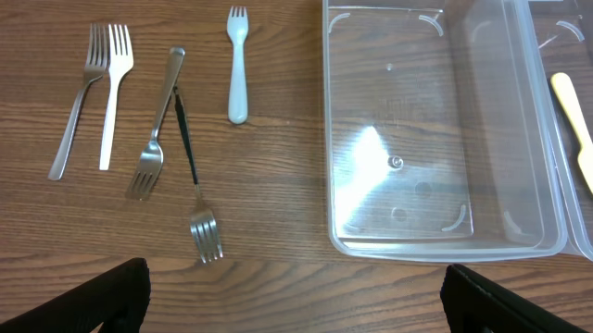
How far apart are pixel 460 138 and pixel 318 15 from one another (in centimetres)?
23.2

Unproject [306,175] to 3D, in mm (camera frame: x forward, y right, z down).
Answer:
(332, 10, 9)

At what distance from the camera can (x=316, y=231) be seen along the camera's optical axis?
31.8cm

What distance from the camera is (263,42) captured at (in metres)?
0.369

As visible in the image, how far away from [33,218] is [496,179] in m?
0.502

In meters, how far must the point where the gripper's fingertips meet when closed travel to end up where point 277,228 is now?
0.225

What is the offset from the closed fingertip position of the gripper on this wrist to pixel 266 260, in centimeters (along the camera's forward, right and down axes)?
(21.4, -3.1, 6.2)

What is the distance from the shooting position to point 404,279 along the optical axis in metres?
0.310

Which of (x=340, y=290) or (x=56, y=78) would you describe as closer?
(x=340, y=290)

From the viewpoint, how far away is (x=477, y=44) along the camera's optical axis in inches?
14.96

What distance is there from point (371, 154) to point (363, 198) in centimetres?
5.1

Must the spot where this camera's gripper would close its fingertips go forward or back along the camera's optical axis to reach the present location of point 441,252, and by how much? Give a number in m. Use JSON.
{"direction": "forward", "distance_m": 0.140}

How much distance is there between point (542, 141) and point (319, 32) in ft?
0.866

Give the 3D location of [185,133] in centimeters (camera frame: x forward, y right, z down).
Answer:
(33.7, -12.5, -3.8)

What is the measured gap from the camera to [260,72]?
359mm

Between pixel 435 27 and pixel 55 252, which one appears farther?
pixel 435 27

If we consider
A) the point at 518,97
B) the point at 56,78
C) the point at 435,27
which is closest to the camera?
the point at 518,97

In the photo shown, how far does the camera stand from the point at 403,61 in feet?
1.217

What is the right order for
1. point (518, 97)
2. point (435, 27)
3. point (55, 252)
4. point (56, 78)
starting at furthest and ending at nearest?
1. point (435, 27)
2. point (56, 78)
3. point (55, 252)
4. point (518, 97)

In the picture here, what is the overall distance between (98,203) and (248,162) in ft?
0.535

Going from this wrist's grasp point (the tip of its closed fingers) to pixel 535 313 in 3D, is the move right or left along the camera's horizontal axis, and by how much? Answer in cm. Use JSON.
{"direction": "right", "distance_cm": 5.1}

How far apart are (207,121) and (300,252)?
178mm

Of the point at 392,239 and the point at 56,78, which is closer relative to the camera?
the point at 392,239

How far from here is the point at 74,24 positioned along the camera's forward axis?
1.194 feet

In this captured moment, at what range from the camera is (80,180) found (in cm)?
32.0

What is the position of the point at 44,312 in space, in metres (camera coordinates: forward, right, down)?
(0.061, -0.051, 0.030)

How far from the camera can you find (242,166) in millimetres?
331
